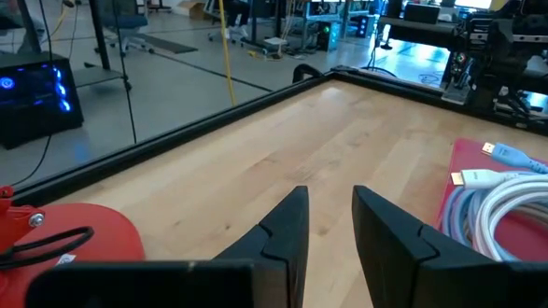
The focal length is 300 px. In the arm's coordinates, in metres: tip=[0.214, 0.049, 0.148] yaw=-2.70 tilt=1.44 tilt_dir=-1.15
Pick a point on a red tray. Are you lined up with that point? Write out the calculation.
Red tray: pixel (524, 237)
Spot straight below the gripper: below the image
Offset right in the image ≈ 0.252 m
Offset up in the image ≈ 0.154 m
Image right, in the arm's axes = (cos(yaw), sin(yaw)) = (cos(-2.70), sin(-2.70)) = (-0.904, -0.427)
Image up, in the arm's axes = (-sin(yaw), cos(yaw)) = (0.427, -0.904)
Move = offset right * image right + offset up * image up = 0.252 * (-0.904, -0.427) + 0.154 * (0.427, -0.904) = (-0.162, -0.247) m
New position = tip + move = (0.214, 0.049) + (-0.162, -0.247) = (0.052, -0.198) m
Length of the move = sqrt((-0.162)^2 + (-0.247)^2) = 0.295 m
Lined up (within 0.02 m)? 0.295 >= 0.02, so no
